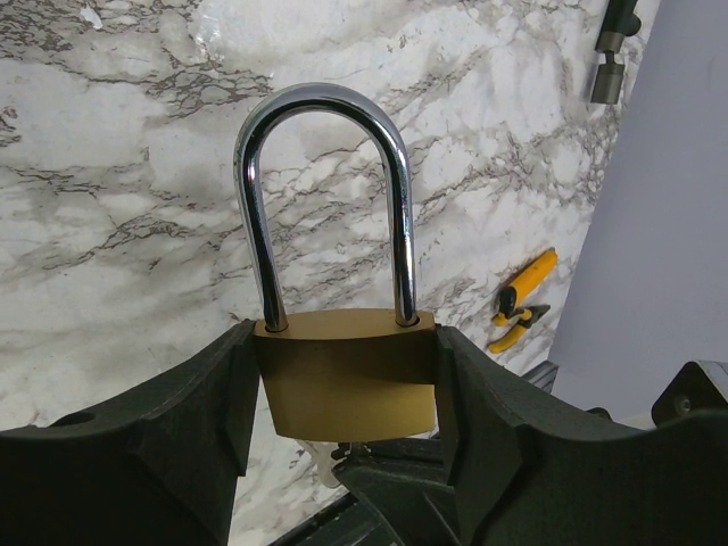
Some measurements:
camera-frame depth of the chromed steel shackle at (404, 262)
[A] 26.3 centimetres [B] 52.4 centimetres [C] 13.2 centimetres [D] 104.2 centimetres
[C]
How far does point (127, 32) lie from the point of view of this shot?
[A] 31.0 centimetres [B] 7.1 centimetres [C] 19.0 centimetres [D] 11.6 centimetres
[C]
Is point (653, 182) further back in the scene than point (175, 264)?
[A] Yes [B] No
[A]
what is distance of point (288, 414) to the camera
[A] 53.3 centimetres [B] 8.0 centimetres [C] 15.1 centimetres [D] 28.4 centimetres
[C]
